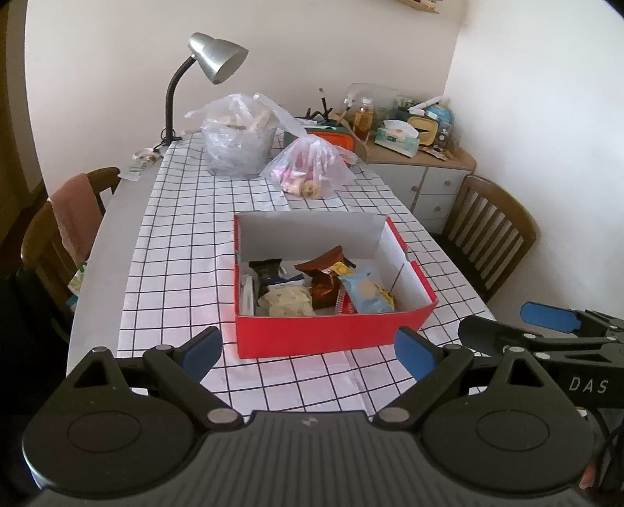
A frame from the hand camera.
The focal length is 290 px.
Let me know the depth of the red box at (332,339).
The camera is 38.1 centimetres from the red box at (332,339).
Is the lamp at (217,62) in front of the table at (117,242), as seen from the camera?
No.
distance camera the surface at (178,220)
Close to 59.1 centimetres.
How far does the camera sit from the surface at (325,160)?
Looks like 67.5 centimetres.
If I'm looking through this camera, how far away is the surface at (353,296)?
Roughly 42.1 centimetres from the viewpoint.
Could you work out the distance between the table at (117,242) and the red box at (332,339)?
Around 47.5 centimetres, point to point.
